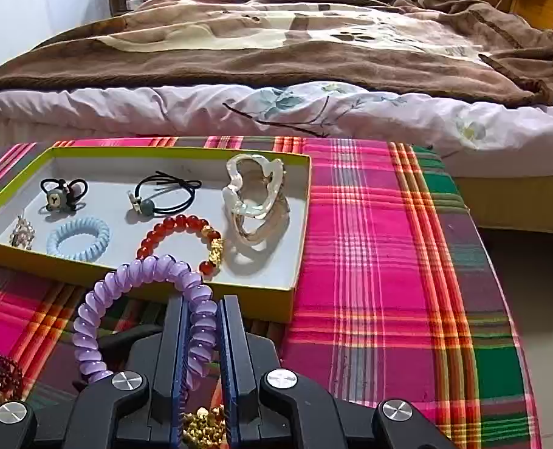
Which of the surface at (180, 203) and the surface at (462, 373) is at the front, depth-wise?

the surface at (462, 373)

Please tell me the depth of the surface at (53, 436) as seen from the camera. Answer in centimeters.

5.7 centimeters

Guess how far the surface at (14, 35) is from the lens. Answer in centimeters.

133.7 centimeters

